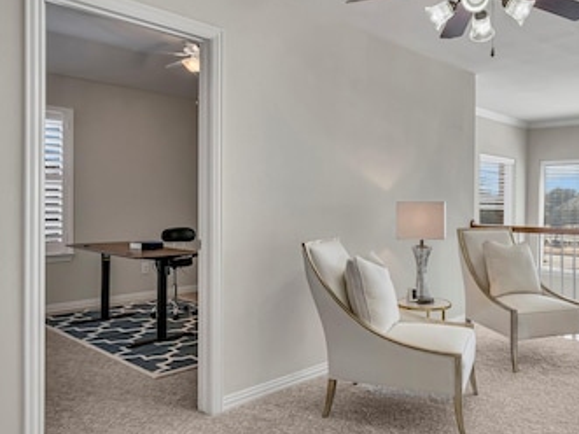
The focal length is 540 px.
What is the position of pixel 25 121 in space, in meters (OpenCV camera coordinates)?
(-1.10, -0.41, 2.47)

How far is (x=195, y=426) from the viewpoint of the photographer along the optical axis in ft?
9.82

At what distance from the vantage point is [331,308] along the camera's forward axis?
297 centimetres

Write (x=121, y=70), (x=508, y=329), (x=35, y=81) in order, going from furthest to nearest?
(x=121, y=70) → (x=508, y=329) → (x=35, y=81)

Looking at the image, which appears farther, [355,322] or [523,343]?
[523,343]

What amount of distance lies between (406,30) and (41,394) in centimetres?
327

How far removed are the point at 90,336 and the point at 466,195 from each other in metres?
3.68

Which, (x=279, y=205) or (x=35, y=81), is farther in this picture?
(x=279, y=205)

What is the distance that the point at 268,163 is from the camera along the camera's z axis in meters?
3.41

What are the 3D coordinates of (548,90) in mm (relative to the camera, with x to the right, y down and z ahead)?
(2930, -1436, 5766)

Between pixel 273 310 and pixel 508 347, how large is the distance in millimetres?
2086

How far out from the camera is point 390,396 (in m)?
3.29

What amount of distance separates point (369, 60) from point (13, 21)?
2456mm

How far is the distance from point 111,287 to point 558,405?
5.00 metres

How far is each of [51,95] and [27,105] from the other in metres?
3.86

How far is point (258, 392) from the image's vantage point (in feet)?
11.1

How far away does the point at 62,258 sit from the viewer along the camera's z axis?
6.16 metres

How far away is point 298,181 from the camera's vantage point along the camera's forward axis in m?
3.60

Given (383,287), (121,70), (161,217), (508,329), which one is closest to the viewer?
(383,287)

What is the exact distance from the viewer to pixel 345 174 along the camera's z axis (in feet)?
12.9

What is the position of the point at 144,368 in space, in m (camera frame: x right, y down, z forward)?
(-1.00, 1.07, 4.05)

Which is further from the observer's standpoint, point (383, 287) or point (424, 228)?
point (424, 228)

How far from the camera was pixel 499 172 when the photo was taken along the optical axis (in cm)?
775
